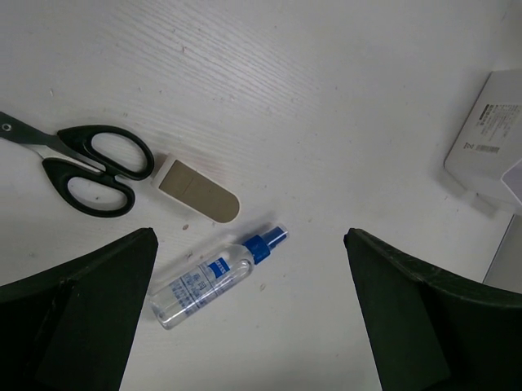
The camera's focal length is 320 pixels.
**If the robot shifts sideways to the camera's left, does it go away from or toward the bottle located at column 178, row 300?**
toward

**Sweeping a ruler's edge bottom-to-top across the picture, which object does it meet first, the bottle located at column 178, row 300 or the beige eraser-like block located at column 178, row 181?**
the bottle

